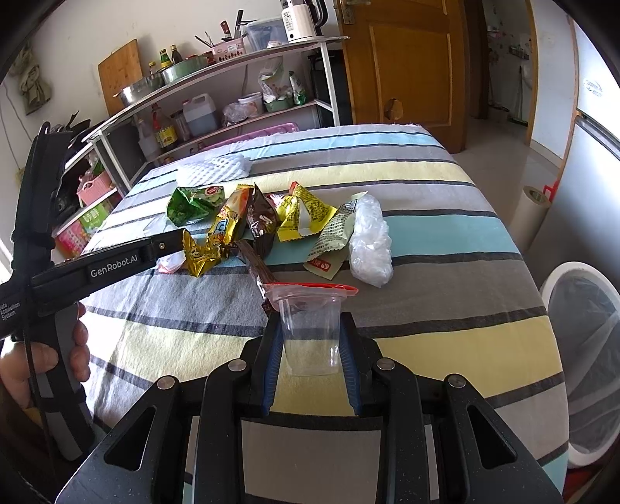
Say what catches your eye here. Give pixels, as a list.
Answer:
- crinkled clear plastic bag (370, 244)

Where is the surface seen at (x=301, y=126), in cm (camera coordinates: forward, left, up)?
(120.4, 3.8, 76.0)

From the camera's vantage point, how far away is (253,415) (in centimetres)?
6.4

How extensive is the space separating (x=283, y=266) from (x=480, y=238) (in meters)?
0.159

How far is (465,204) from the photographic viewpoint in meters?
0.183

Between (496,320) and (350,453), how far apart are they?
114mm

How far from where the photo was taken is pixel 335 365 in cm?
11.4

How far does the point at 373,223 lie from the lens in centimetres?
15.0

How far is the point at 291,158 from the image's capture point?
11.84 inches

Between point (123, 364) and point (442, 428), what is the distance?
20.9cm

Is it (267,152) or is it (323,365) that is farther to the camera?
(267,152)

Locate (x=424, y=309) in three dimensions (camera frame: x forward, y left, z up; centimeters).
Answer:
(12.9, -7.0, -3.0)

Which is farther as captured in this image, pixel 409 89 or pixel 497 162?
pixel 497 162

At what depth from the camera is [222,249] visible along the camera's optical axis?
179 millimetres

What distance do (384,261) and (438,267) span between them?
1.85 inches

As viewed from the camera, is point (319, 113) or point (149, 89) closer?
point (149, 89)

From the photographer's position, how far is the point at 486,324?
11.2 centimetres

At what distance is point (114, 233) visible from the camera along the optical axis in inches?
11.12
